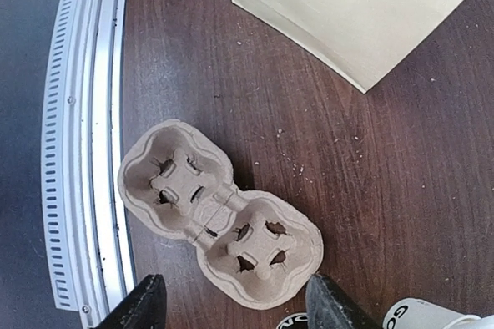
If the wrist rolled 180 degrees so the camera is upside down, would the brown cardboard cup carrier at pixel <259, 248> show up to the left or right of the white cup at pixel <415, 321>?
Right
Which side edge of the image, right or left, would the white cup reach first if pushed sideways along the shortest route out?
Right
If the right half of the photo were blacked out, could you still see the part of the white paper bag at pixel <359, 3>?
No
